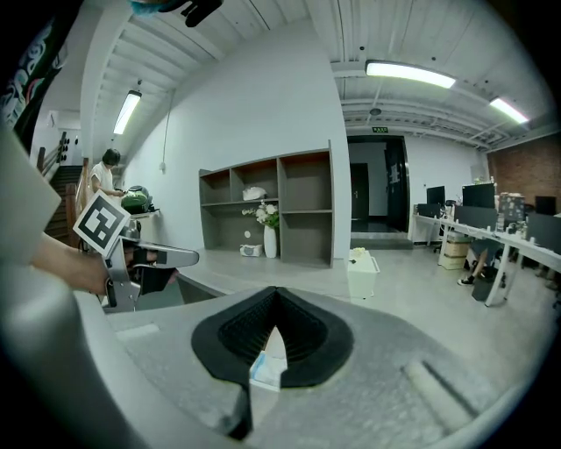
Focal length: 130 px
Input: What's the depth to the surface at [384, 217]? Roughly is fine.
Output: about 320 centimeters
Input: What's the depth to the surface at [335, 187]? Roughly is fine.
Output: about 64 centimeters
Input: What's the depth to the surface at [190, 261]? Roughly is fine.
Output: about 19 centimeters
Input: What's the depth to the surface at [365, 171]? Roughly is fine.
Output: about 326 centimeters
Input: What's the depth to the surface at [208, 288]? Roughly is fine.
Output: about 47 centimeters
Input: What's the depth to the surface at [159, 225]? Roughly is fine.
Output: about 148 centimeters
